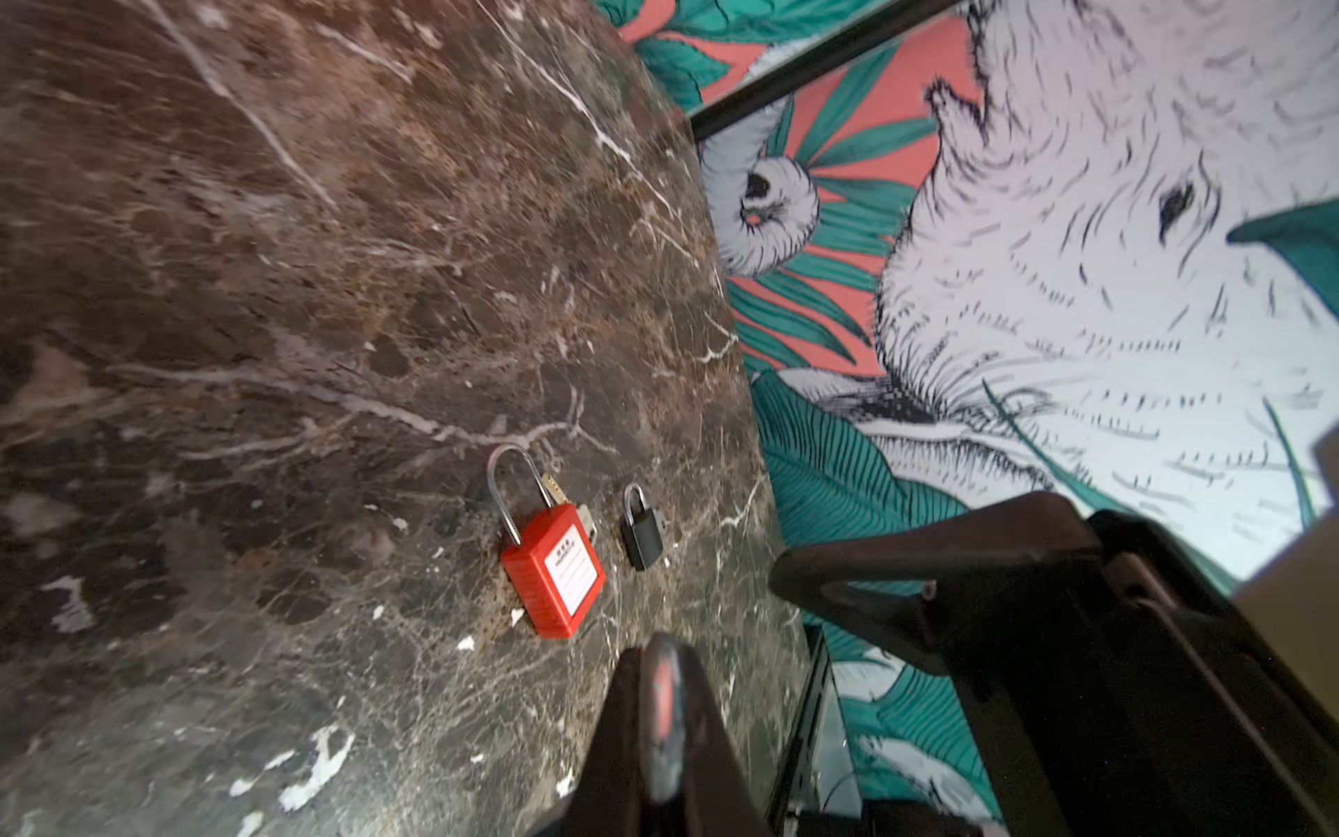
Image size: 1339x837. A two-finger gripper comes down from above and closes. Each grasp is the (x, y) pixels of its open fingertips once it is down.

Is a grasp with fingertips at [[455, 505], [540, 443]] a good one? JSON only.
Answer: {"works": false, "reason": "off_balance"}

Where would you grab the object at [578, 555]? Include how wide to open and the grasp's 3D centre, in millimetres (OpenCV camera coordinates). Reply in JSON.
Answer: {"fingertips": [[488, 575], [564, 499]], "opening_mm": 60, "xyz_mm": [-61, 59, 228]}

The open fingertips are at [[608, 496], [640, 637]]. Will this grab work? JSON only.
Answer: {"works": false, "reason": "slips"}

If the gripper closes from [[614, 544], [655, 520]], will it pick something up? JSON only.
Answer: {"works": true}

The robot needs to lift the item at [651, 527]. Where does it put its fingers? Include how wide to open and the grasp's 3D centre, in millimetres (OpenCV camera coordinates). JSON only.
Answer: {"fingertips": [[619, 458], [649, 590]], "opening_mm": 84, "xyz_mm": [-14, 75, 313]}

